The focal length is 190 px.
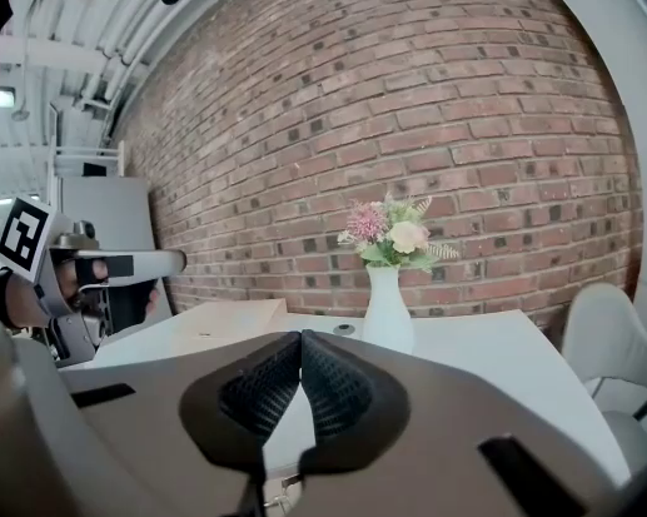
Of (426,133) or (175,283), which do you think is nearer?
(426,133)

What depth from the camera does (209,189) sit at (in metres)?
0.707

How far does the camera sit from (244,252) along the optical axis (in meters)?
0.709

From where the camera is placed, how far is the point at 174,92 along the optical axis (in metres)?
0.667

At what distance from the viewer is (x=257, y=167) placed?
59.8 cm

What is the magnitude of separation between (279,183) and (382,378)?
0.618 metres

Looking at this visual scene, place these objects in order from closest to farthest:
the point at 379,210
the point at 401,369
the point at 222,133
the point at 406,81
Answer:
the point at 401,369, the point at 379,210, the point at 406,81, the point at 222,133

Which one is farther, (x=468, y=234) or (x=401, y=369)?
(x=468, y=234)

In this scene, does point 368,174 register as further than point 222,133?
No

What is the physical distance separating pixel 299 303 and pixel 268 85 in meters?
0.811

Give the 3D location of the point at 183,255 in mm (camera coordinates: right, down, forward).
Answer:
(-152, 0, 173)

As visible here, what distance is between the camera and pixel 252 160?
59.8cm

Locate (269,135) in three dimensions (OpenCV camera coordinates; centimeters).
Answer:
(-17.9, -42.3, 55.1)

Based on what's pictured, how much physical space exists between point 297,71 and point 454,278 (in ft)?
2.658

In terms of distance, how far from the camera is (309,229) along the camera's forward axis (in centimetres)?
58.7

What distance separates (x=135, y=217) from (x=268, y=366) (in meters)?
1.293

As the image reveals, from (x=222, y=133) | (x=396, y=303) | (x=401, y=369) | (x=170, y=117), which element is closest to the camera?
(x=401, y=369)

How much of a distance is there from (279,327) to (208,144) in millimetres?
819

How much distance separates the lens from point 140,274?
13.2 centimetres

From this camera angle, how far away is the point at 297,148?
532 millimetres

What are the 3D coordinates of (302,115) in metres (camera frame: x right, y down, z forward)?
(-0.058, -0.452, 0.498)

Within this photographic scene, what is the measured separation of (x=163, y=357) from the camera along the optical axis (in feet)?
1.364

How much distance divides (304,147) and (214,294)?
31.46 inches
